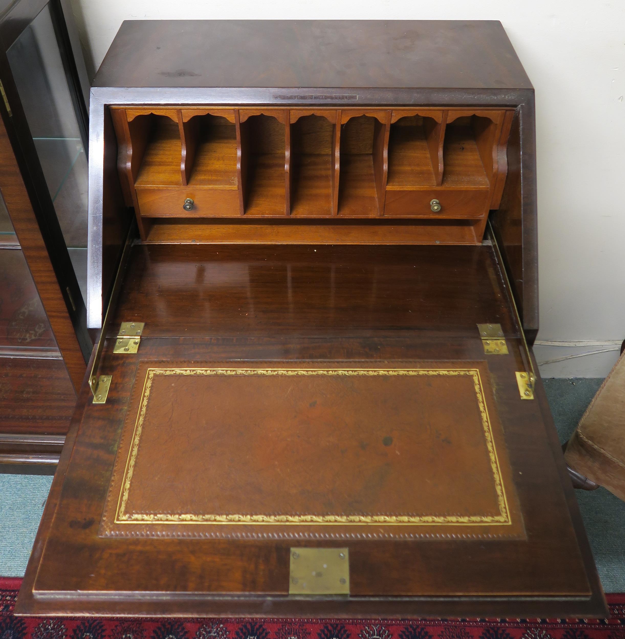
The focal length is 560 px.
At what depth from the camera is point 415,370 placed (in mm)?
1142

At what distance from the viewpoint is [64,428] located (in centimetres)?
183

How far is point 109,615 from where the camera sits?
2.98 ft

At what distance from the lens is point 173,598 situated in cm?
90

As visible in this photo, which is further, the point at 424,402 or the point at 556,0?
the point at 556,0

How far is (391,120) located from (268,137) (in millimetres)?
388

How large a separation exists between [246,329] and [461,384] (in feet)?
1.52

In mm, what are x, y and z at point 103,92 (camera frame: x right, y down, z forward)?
(-434, -472, 1168)

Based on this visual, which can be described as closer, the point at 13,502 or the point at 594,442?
the point at 594,442

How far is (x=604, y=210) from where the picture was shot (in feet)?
6.05

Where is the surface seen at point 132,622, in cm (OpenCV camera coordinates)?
(-54, 91, 169)

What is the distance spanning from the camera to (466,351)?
46.3 inches

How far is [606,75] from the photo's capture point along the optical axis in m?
1.53

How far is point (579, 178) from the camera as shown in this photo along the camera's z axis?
69.0 inches

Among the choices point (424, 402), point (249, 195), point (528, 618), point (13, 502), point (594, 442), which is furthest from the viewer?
point (13, 502)

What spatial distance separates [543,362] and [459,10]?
1.48 meters

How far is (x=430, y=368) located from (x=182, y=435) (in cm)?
51

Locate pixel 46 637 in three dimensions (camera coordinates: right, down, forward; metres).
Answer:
(-0.78, 0.93, 1.65)

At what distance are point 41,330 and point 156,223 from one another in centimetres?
53

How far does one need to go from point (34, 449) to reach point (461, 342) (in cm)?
145

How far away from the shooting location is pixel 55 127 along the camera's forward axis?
143 cm

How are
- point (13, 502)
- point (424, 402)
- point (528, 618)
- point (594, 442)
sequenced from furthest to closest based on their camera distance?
point (13, 502) > point (594, 442) > point (424, 402) > point (528, 618)
